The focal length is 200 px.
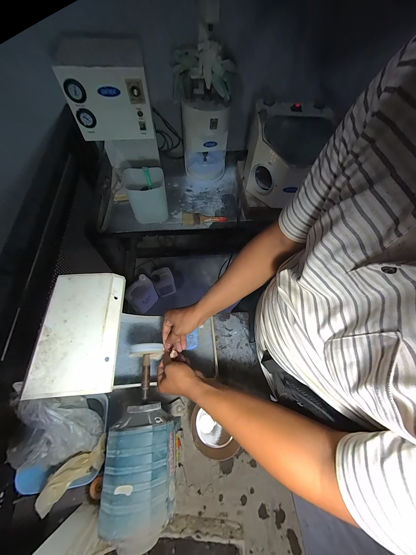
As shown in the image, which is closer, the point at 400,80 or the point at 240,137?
the point at 400,80

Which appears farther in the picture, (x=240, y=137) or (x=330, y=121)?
(x=240, y=137)

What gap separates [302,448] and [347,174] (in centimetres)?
36.4

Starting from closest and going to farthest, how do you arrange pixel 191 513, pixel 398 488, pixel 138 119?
1. pixel 398 488
2. pixel 191 513
3. pixel 138 119

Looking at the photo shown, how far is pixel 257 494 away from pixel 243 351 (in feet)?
1.053

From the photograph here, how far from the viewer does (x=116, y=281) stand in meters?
0.352

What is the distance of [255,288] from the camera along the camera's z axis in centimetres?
46.6

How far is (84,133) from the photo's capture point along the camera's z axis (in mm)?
658

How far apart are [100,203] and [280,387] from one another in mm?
967

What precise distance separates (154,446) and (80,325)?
0.265 meters

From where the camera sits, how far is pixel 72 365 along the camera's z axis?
0.931 feet

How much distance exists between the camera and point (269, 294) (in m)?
0.395

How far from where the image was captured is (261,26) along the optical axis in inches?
27.44

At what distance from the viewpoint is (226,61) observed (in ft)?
2.256

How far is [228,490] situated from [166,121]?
4.716ft

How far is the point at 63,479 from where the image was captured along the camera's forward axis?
1.349 feet

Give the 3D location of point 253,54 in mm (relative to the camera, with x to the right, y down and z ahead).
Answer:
(170, -828, 729)

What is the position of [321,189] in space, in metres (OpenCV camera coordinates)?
(0.168, -0.130, 0.291)

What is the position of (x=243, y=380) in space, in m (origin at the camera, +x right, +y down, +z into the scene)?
(0.104, 0.304, 0.578)

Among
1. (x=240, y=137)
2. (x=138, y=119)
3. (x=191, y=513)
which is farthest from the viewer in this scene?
(x=240, y=137)

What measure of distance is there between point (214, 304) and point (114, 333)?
0.225 m

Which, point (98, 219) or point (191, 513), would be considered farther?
point (98, 219)

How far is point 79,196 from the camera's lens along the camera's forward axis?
80.6cm
